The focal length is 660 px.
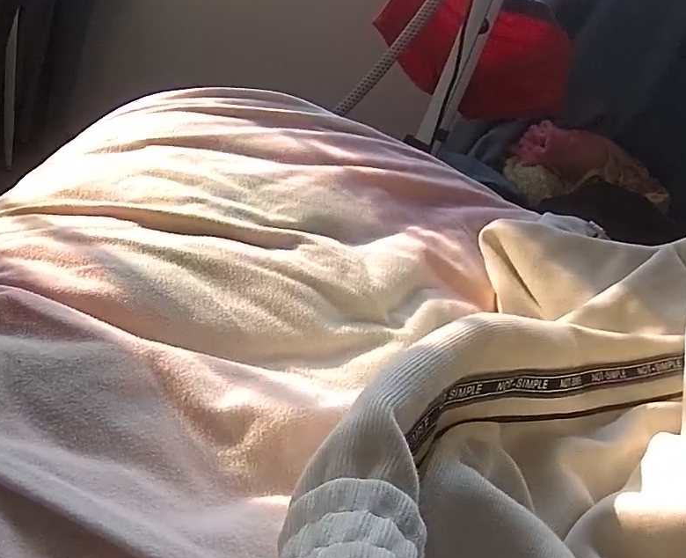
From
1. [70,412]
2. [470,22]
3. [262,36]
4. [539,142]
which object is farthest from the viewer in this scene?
[262,36]

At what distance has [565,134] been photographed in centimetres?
142.4

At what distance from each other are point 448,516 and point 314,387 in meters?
0.130

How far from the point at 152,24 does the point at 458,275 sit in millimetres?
1456

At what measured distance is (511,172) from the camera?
4.727 feet

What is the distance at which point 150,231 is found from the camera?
379 millimetres

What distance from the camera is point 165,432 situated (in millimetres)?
250

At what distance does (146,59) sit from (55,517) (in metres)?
1.700

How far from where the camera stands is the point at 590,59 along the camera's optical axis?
4.840 ft

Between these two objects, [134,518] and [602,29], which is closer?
[134,518]

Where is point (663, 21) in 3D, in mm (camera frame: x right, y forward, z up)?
(814, 1410, 675)

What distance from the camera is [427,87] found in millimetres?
1331

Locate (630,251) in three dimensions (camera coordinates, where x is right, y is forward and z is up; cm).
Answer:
(23.6, 50.3, 3.3)

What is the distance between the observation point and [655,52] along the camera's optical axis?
144.5 centimetres

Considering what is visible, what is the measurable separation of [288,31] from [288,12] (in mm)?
50

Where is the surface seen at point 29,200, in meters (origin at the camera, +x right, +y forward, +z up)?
(-0.203, 0.399, 0.060)

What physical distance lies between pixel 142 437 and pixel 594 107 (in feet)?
5.071

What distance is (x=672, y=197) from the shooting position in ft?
5.291

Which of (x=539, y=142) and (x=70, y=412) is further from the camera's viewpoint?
(x=539, y=142)

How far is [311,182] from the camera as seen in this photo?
502mm

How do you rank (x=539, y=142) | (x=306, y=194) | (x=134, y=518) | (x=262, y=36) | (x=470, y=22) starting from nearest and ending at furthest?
(x=134, y=518) → (x=306, y=194) → (x=470, y=22) → (x=539, y=142) → (x=262, y=36)

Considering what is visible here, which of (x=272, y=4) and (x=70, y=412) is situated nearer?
(x=70, y=412)

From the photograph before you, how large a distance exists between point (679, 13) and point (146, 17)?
1368 mm
